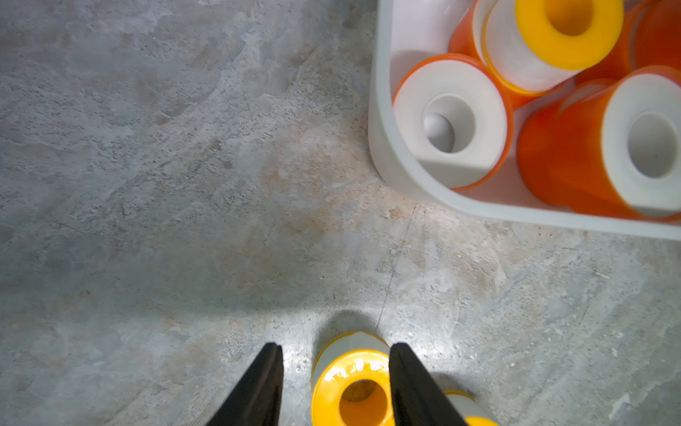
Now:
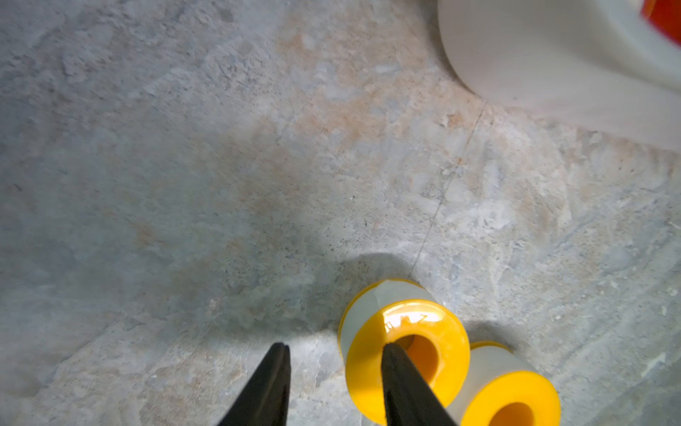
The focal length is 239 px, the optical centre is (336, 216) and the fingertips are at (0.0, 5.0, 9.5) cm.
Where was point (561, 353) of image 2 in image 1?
[522, 398]
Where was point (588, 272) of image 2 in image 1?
[532, 322]
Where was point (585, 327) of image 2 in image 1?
[540, 372]
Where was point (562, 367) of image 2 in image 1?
[526, 412]
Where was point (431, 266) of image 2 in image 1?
[391, 327]
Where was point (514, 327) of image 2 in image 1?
[473, 375]
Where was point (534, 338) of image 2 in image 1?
[493, 385]
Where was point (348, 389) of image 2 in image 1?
out of view
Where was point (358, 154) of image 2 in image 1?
[324, 245]
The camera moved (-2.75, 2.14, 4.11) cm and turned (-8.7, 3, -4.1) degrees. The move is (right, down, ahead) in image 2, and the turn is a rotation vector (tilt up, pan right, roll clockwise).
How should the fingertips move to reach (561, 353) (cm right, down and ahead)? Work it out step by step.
In image 1: (522, 398)
Lens distortion: small
Without the rotation = (522, 398) rotated by (8.7, -3, 4.1) degrees = (476, 352)
Parallax in x = 476 - 561 = -85 px
Pixels from centre = 476 - 336 = 140 px
Depth = (focal length * move right - pixels from centre * move ahead) / parallax = (239 * (-2.75) - 140 * 4.11) / (-85) = (-657.25 - 575.4) / (-85) = -1232.65 / (-85) = 14.5 cm
Right of the camera: about 13.8 cm
Down from the camera: about 7.8 cm
From the fingertips = (right, down, depth) - fingertips = (13.8, 7.8, 14.5) - (0.0, 5.0, 9.5) = (13.8, 2.8, 5.0) cm
Would closing now pinch that exact spot? no
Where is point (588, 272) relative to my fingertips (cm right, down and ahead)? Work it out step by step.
In image 1: (532, 322)
Lens distortion: small
Without the rotation = (532, 322) rotated by (8.7, -3, 4.1) degrees = (496, 290)
Parallax in x = 496 - 588 = -92 px
Pixels from centre = 496 - 336 = 160 px
Depth = (focal length * move right - pixels from centre * move ahead) / parallax = (239 * (-2.75) - 160 * 4.11) / (-92) = (-657.25 - 657.6) / (-92) = -1314.85 / (-92) = 14.3 cm
Right of the camera: about 15.2 cm
Down from the camera: about 3.1 cm
From the fingertips = (right, down, depth) - fingertips = (15.2, 3.1, 14.3) - (0.0, 5.0, 9.5) = (15.2, -1.9, 4.8) cm
Would closing now pinch that exact spot? no
